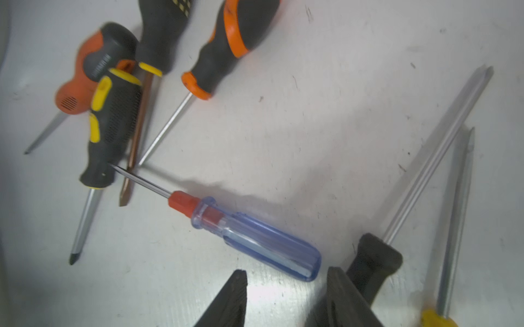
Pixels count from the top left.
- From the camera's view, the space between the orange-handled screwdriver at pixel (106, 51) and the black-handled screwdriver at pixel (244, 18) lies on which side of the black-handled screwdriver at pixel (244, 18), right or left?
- Left
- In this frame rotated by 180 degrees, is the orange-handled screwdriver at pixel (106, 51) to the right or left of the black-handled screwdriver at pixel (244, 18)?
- Right
